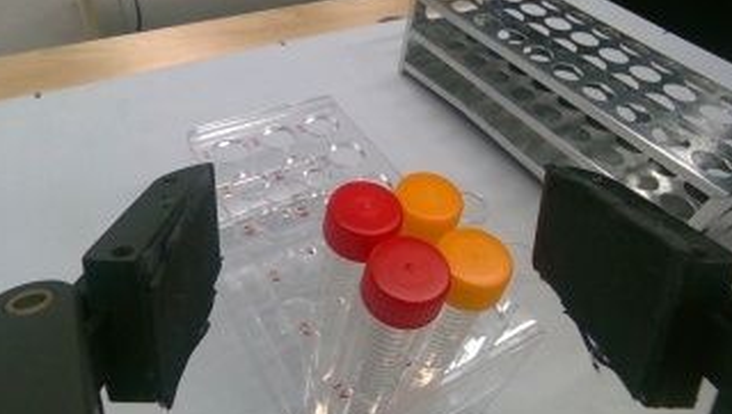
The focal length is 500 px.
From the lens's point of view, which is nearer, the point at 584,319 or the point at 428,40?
the point at 584,319

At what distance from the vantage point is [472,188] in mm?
334

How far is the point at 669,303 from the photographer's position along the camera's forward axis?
0.238 feet

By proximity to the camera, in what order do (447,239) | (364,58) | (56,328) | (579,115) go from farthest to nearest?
(364,58) → (579,115) → (447,239) → (56,328)

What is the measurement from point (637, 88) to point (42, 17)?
6.902 ft

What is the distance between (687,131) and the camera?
0.277 meters

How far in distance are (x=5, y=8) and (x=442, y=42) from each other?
2094 millimetres

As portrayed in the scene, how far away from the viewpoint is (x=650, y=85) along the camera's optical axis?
0.308 meters

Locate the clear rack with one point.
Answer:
[300,161]

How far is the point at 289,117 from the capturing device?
0.244 meters

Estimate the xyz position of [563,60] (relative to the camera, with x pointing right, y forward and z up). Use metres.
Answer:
(0.123, 0.318, 0.092)

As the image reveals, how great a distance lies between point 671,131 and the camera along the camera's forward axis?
0.905 ft

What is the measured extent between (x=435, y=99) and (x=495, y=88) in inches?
2.65

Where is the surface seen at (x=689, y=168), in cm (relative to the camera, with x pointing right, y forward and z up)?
(15.9, 25.6, 2.0)

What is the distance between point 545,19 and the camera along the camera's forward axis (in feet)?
1.172

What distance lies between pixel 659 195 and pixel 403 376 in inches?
7.86

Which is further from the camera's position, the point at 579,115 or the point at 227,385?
the point at 579,115

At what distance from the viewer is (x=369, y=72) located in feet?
1.368
